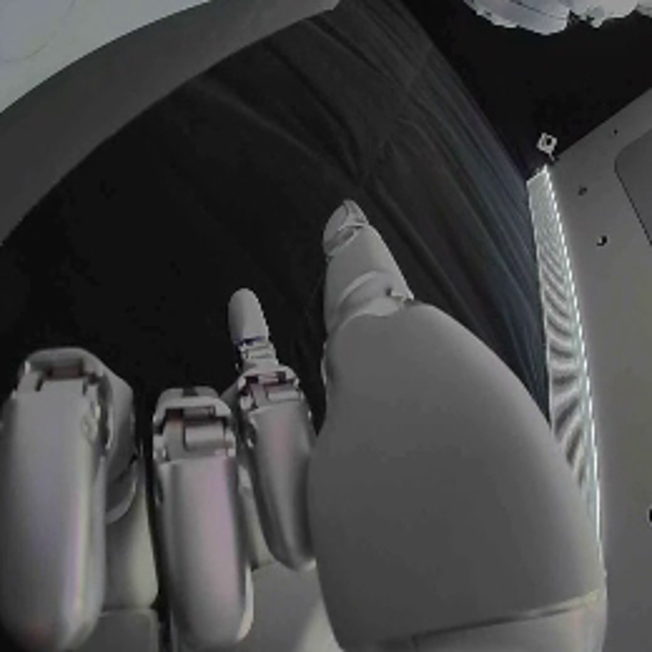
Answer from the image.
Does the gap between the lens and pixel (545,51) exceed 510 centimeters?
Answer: No
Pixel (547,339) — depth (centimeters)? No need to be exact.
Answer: In camera coordinates, pixel (547,339) has a depth of 167 centimeters.
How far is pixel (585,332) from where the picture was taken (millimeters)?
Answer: The distance between the lens and pixel (585,332) is 1560 millimeters.
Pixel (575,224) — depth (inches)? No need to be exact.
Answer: Looking through the camera, pixel (575,224) is about 80 inches away.
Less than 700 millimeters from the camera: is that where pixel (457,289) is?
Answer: No
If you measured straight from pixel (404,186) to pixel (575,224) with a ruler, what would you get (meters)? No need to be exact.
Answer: The real-world distance between pixel (404,186) and pixel (575,224) is approximately 1.89 meters.
